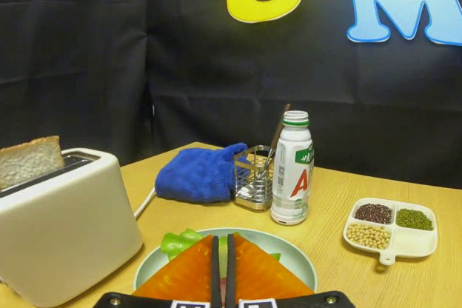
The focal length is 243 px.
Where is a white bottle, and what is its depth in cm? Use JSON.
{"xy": [293, 169], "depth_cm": 34.1}
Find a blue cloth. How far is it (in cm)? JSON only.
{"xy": [200, 172], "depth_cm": 47.1}
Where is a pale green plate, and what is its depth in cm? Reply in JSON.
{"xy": [298, 261], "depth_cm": 24.9}
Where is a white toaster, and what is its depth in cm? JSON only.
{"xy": [56, 228], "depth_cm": 18.3}
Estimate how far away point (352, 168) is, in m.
0.581
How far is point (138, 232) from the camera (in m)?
0.302
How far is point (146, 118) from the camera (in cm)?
111.2
